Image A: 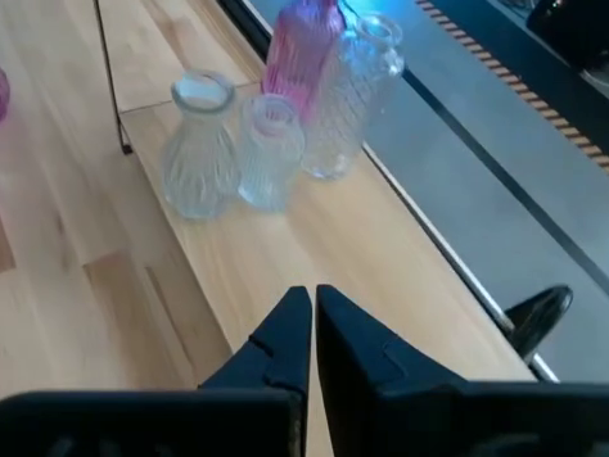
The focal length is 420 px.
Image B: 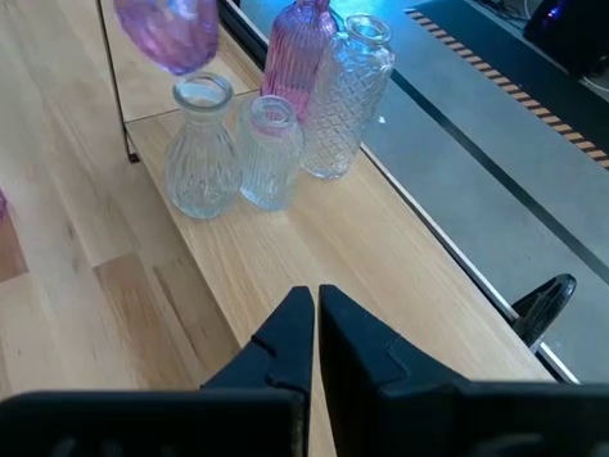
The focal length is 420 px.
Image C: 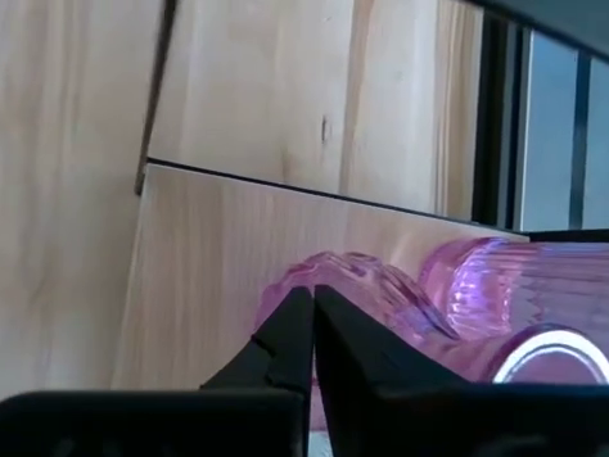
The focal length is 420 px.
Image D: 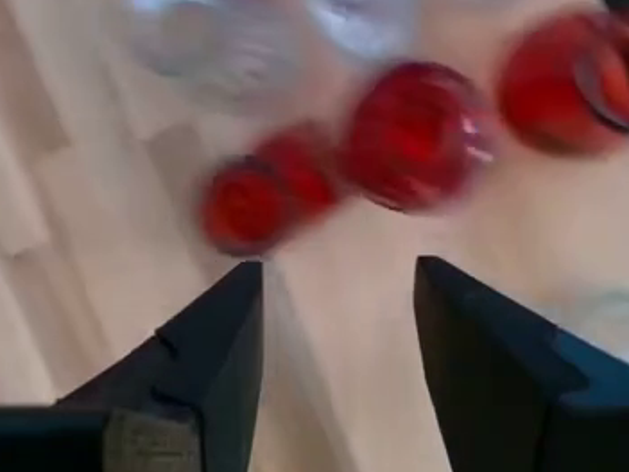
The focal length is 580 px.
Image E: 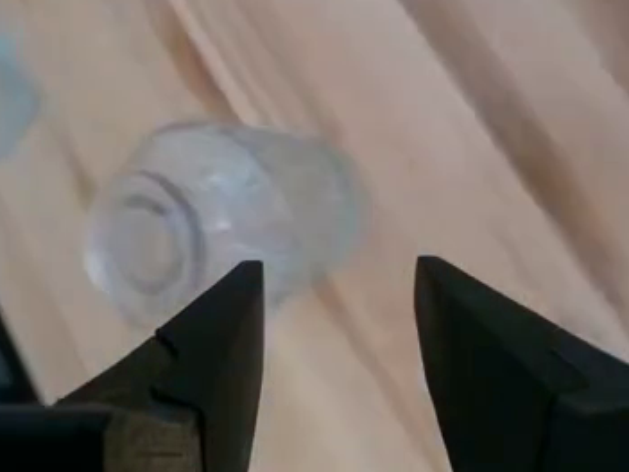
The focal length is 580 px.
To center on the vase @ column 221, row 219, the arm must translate left.
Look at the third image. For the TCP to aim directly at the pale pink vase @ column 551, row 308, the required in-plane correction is 97 mm to the right and 29 mm down.
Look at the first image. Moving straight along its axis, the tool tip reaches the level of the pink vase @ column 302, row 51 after 271 mm.
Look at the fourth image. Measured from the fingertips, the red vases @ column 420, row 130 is 87 mm away.
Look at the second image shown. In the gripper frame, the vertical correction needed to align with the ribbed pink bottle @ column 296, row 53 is 73 mm up.
